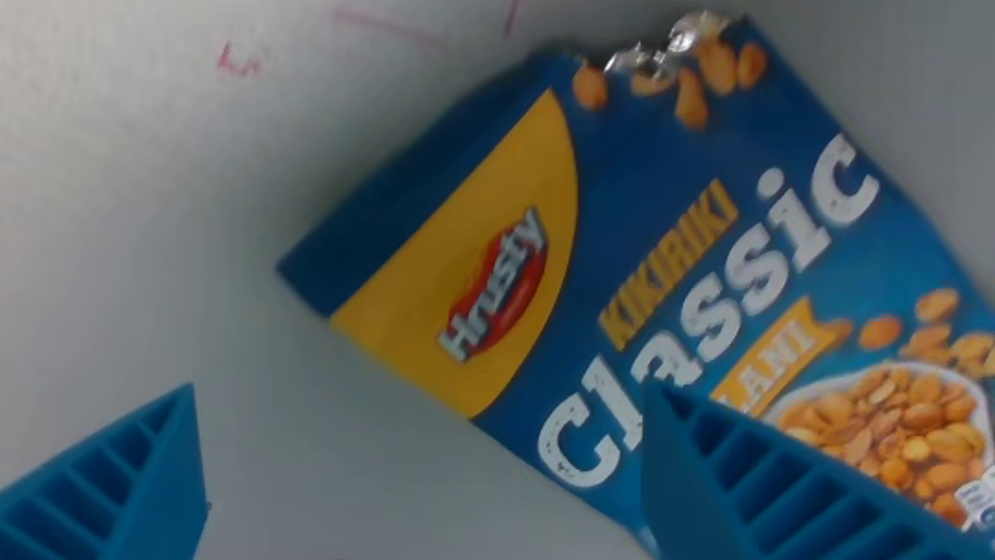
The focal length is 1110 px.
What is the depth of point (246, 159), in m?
0.334
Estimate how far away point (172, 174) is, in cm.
33.5
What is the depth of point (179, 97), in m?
0.326
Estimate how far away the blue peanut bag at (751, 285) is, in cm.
31.7
